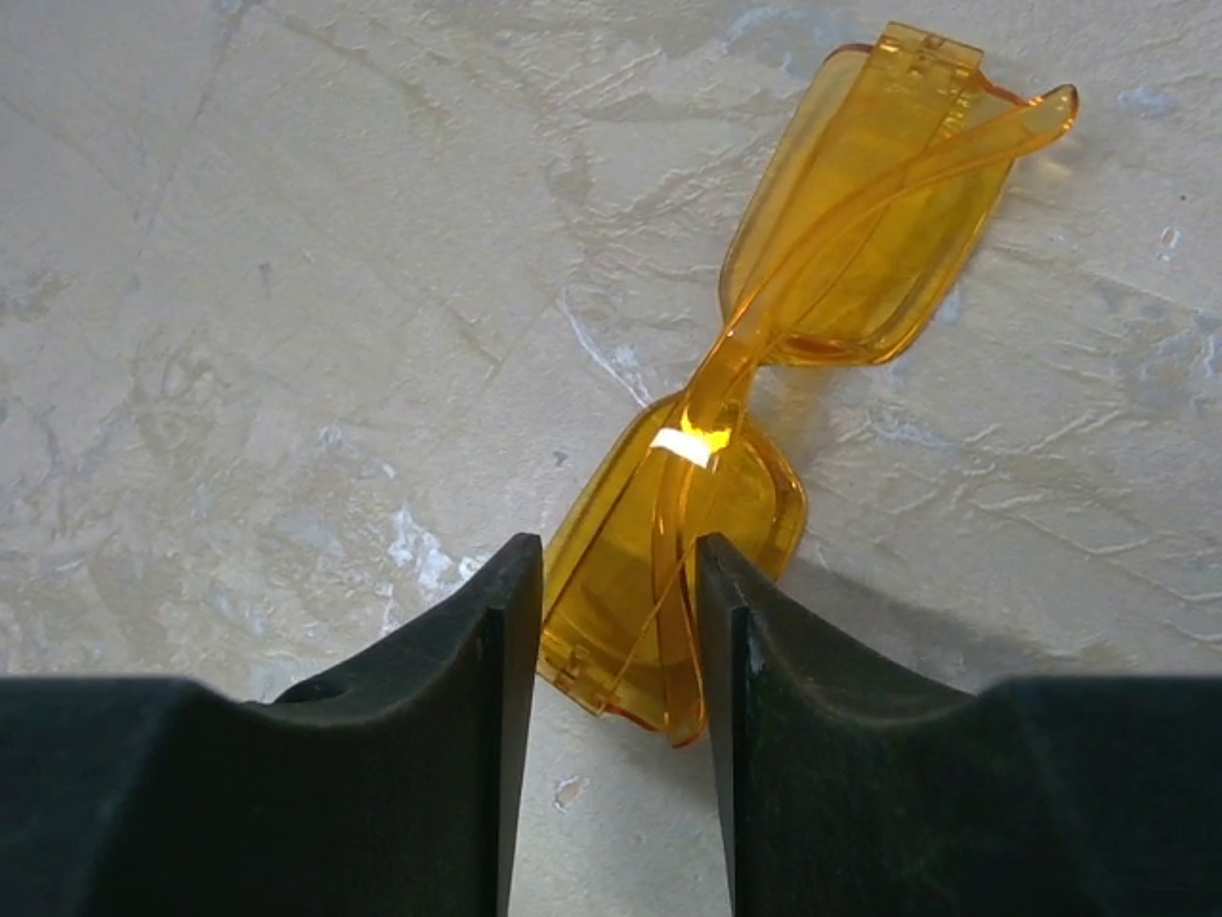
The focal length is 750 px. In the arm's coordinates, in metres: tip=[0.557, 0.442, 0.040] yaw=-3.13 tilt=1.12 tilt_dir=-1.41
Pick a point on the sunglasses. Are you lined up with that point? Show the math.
Sunglasses: at (709, 430)
Going straight down, the gripper lands at: (629, 551)
Gap right in the image ≈ 0.018 m
Gap up in the image ≈ 0.024 m
Image right, in the arm's axes = (cos(yaw), sin(yaw)) = (cos(-3.13), sin(-3.13)) = (-1.000, -0.012)
Image up, in the arm's axes = (-sin(yaw), cos(yaw)) = (0.012, -1.000)
Move = gap right × image right + gap up × image up = 0.018 × (-1.000, -0.012) + 0.024 × (0.012, -1.000) = (-0.018, -0.024) m
Goal = tip + move = (0.557, 0.442) + (-0.018, -0.024) = (0.539, 0.418) m
Length of the move = √((-0.018)² + (-0.024)²) = 0.030 m
Lined up (within 0.02 m)? 0.030 ≥ 0.02, so no
